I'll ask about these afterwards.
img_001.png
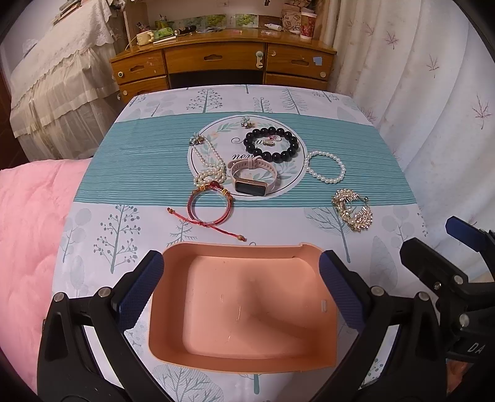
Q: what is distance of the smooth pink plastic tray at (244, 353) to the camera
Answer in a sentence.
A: It's 0.155 m away.
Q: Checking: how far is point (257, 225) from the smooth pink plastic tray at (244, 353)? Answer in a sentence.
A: I get 0.162 m.
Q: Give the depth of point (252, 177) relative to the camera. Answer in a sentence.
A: That's 0.288 m.
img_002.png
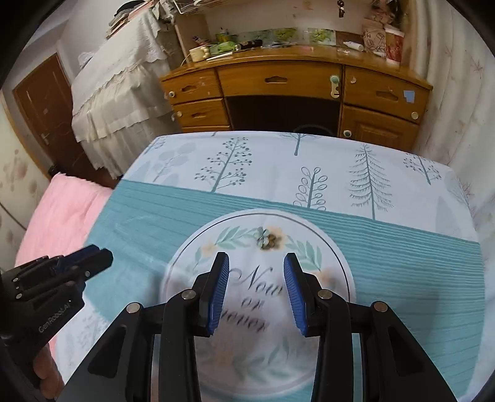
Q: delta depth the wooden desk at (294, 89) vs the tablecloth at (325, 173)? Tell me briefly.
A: Just about 0.361 m.
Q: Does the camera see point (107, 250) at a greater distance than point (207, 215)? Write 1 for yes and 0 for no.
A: 0
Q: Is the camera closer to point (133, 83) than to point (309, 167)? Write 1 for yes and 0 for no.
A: 0
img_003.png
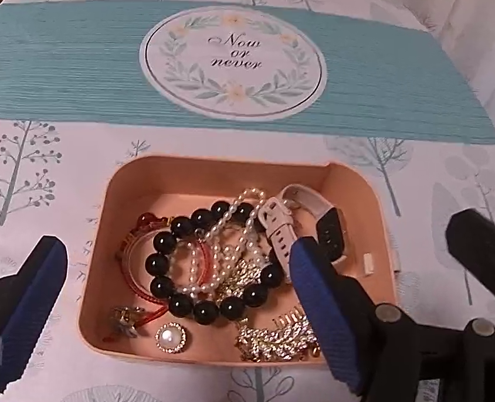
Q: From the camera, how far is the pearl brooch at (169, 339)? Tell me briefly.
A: Estimated at 0.210 m.
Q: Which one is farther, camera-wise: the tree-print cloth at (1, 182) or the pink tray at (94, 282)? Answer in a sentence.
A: That would be the tree-print cloth.
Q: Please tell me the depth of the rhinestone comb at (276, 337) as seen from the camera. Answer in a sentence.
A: Its depth is about 0.212 m.
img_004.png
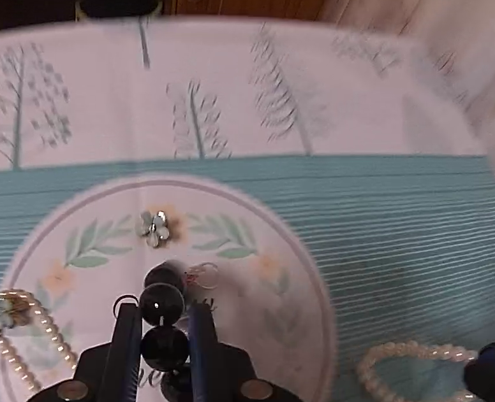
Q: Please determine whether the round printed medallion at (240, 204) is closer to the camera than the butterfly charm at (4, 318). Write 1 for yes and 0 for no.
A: 0
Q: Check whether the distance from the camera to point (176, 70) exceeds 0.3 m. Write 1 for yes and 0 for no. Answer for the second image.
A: 1
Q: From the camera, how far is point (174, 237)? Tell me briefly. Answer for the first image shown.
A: Roughly 0.233 m.
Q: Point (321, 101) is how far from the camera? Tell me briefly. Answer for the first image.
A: Roughly 0.436 m.
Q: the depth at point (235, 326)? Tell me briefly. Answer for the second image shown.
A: Around 0.158 m.
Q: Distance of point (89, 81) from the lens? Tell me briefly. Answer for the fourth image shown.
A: 0.277 m from the camera.
